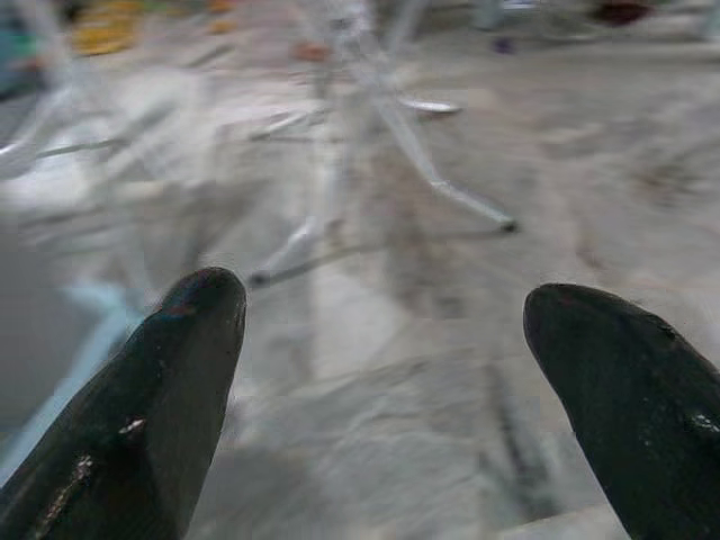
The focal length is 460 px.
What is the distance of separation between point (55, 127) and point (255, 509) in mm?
763

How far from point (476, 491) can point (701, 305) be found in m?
0.566

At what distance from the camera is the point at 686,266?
3.054ft

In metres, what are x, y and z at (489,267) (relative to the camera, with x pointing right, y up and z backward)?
(0.272, 0.004, -0.978)

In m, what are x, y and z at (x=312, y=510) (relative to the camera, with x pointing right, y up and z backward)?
(-0.084, -0.402, -0.759)

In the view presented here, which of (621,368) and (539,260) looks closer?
(621,368)

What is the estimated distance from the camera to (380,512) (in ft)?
2.436

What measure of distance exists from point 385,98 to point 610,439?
2.673 feet

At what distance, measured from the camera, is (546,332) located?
9.5 cm

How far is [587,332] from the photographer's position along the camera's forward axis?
80mm

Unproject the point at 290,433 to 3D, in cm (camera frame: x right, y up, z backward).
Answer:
(-12.9, -29.7, -82.3)

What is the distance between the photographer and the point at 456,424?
2.640 ft

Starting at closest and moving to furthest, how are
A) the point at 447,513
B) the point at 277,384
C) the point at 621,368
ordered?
the point at 621,368 → the point at 447,513 → the point at 277,384

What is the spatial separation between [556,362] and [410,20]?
724mm

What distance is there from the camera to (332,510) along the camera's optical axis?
755 mm

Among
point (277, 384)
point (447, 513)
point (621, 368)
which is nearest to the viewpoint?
point (621, 368)

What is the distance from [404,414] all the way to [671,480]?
79.7 centimetres

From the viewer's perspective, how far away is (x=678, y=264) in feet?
3.064

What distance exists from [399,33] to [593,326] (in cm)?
74.1

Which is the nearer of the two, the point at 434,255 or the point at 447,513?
the point at 447,513

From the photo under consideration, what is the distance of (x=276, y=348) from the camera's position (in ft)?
3.011

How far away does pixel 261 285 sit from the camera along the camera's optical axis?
1.016 metres
